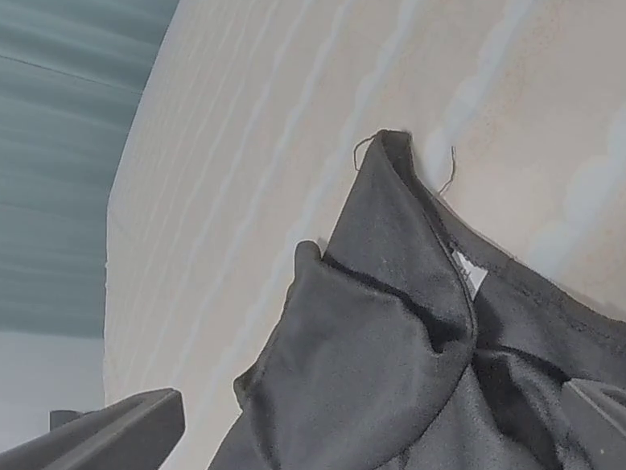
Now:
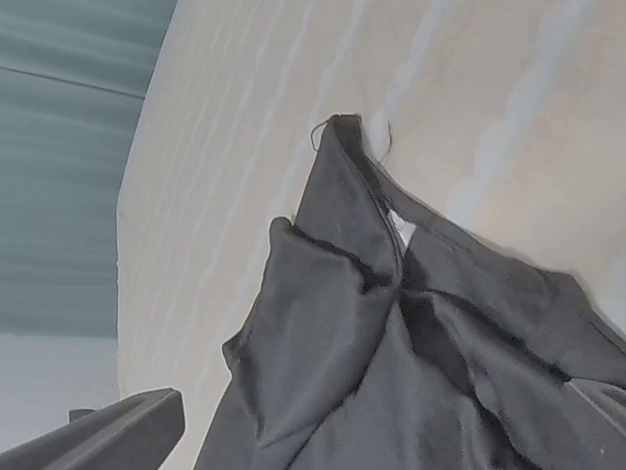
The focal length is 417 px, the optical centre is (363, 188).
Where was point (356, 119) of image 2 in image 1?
[405, 137]
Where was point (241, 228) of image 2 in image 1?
[254, 246]
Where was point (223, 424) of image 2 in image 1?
[228, 462]
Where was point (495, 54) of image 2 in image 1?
[591, 77]
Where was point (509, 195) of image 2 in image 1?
[611, 246]
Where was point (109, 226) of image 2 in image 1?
[99, 224]
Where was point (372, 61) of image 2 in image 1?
[426, 73]
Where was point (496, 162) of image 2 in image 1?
[594, 205]
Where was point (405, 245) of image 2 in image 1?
[475, 291]
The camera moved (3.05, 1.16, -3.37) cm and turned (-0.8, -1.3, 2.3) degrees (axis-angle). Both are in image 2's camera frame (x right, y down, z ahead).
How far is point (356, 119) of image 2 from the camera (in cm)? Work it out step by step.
Same point in image 1: (405, 137)
Lens distortion: small
Without the rotation = (405, 137) rotated by (0.8, 1.3, -2.3) degrees = (412, 129)
Shift in x = 412 - 356 = 56 px
Pixels from centre = 412 - 363 = 49 px
Depth = (focal length * move right - pixels from centre * move ahead) / shift = (417 * 3.05 - 49 * (-3.37)) / 56 = (1271.85 - (-165.13)) / 56 = 1436.98 / 56 = 25.7 cm
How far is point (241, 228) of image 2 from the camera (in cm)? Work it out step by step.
Same point in image 1: (254, 246)
Lens distortion: small
Without the rotation = (254, 246) rotated by (0.8, 1.3, -2.3) degrees = (267, 244)
Shift in x = 267 - 241 = 26 px
Pixels from centre = 267 - 363 = -96 px
Depth = (focal length * move right - pixels from centre * move ahead) / shift = (417 * 3.05 - (-96) * (-3.37)) / 26 = (1271.85 - 323.52) / 26 = 948.33 / 26 = 36.5 cm
